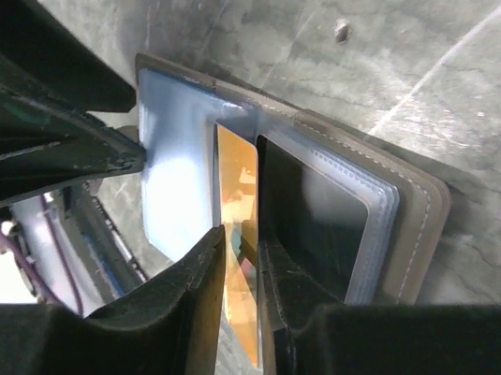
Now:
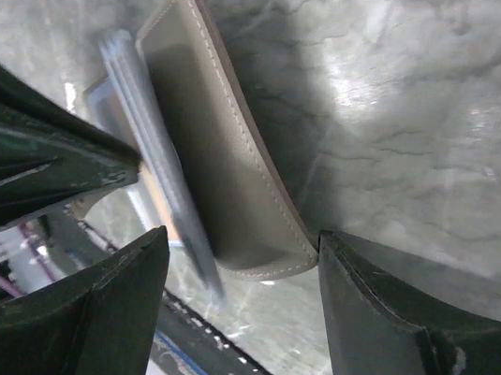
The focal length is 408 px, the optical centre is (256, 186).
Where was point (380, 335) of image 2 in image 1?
on the gripper
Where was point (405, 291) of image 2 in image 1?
on the gripper
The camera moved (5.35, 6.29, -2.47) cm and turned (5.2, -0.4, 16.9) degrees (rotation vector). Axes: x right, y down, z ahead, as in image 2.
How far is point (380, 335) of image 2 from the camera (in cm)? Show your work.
Same point in image 1: it moves with the camera, so can't triangulate
Depth by eye ≈ 7.1 cm
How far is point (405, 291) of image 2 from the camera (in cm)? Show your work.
Same point in image 1: it moves with the camera, so can't triangulate
Depth by eye ≈ 8.7 cm
